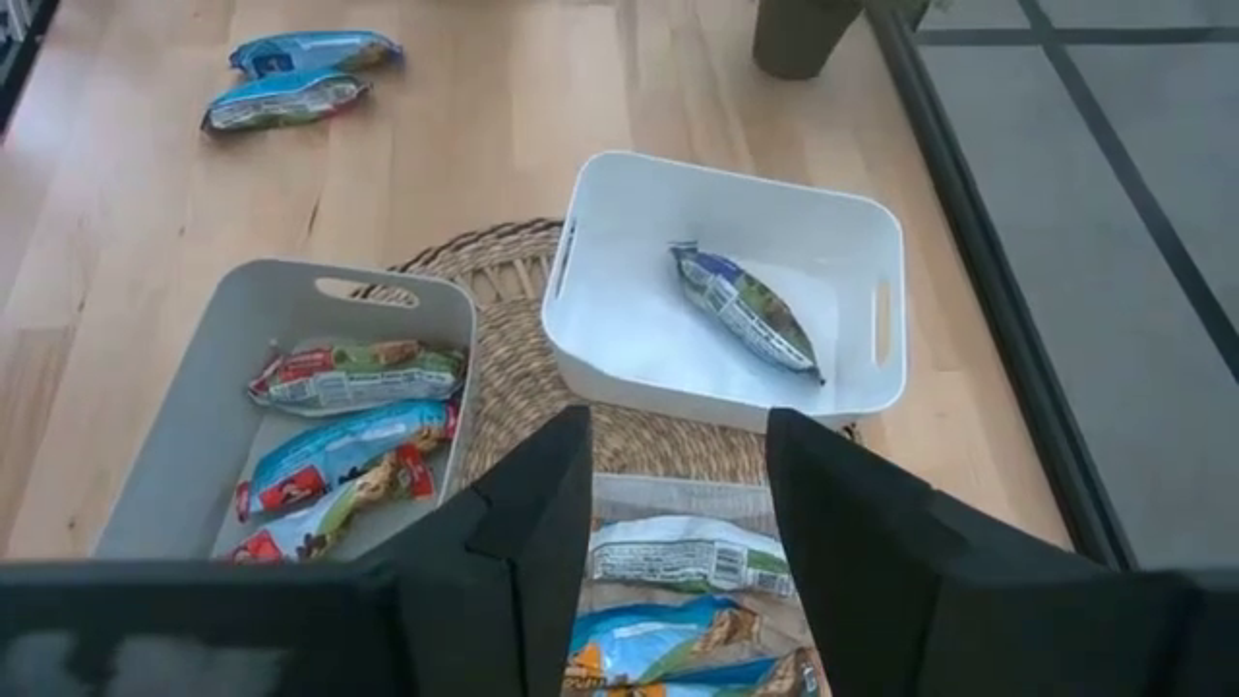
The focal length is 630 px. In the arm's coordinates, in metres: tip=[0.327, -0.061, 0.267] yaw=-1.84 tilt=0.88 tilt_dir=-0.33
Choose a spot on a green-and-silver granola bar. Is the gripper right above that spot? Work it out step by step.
Green-and-silver granola bar: pixel (746, 308)
Going straight down, the gripper lands at: (605, 620)
Gap right in the picture ≈ 0.090 m
Gap up in the picture ≈ 0.190 m
Picture right, in the arm's axes = (cos(yaw), sin(yaw)) = (cos(-1.84), sin(-1.84)) = (-0.266, -0.964)
Picture up, in the arm's axes = (-sin(yaw), cos(yaw)) = (0.964, -0.266)
Move = gap right × picture right + gap up × picture up = 0.090 × (-0.266, -0.964) + 0.190 × (0.964, -0.266) = (0.159, -0.137) m
New position = tip + move = (0.327, -0.061) + (0.159, -0.137) = (0.486, -0.198) m
Distance to move = √(0.159² + (-0.137)²) = 0.210 m
Lined up (within 0.02 m)? 0.210 ≥ 0.02, so no
